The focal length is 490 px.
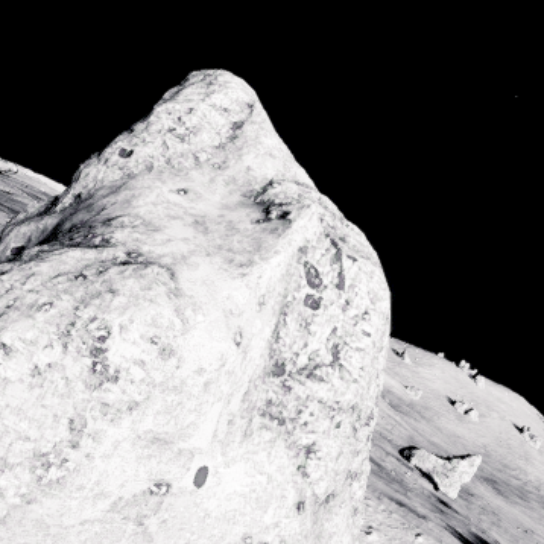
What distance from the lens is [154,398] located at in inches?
64.1

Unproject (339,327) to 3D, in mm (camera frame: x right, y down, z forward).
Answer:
(325, 277, 2291)

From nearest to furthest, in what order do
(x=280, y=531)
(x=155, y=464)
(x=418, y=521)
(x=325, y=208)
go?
1. (x=155, y=464)
2. (x=280, y=531)
3. (x=325, y=208)
4. (x=418, y=521)

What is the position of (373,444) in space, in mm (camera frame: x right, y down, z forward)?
(1749, 3000, 7956)

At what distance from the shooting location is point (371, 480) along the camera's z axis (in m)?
4.99

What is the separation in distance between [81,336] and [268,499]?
44.4 inches

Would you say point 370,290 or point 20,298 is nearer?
point 20,298

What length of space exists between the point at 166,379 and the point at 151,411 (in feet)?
0.40

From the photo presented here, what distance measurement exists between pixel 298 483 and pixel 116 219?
1.47 metres

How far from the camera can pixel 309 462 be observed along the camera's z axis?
7.23 feet

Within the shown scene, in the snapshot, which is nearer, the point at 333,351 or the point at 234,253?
the point at 234,253

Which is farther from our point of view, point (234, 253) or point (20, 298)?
point (234, 253)

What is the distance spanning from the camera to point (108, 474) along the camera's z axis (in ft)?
5.28

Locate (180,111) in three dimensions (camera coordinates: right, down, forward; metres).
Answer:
(-0.53, -0.90, 3.05)

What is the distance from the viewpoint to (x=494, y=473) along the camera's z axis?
73.6 m

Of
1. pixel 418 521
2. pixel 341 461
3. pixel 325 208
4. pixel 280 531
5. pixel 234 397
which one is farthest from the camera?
pixel 418 521

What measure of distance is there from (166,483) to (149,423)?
0.34 m

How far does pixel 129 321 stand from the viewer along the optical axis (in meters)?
1.61

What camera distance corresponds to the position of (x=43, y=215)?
9.92 ft

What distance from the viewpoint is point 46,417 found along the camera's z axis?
149 centimetres

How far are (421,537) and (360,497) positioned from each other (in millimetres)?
1337

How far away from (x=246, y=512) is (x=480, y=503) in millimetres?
36098

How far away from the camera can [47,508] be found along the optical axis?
155cm
